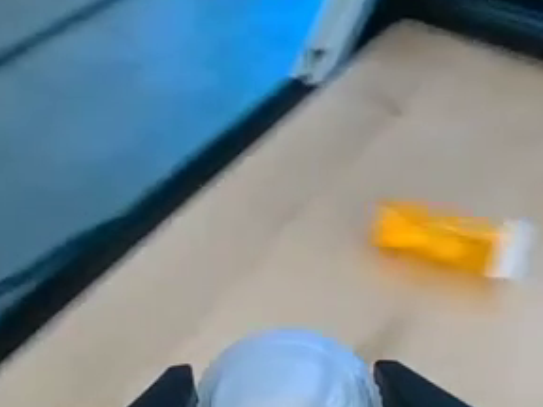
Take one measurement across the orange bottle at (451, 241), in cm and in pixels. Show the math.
Physical size: about 2.3 cm
Edges: (448, 267), (456, 216)
Apparent size = sqrt((456 - 448)^2 + (267 - 216)^2) = 52 px
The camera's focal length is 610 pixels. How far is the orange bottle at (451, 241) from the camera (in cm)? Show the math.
Depth = focal length * physical size / apparent size = 610 * 2.3 / 52 = 27.0 cm
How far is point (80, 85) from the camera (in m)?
1.728
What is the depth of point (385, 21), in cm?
43.0
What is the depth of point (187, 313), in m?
0.267
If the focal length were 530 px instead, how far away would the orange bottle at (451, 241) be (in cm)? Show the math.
Depth = focal length * physical size / apparent size = 530 * 2.3 / 52 = 23.4 cm
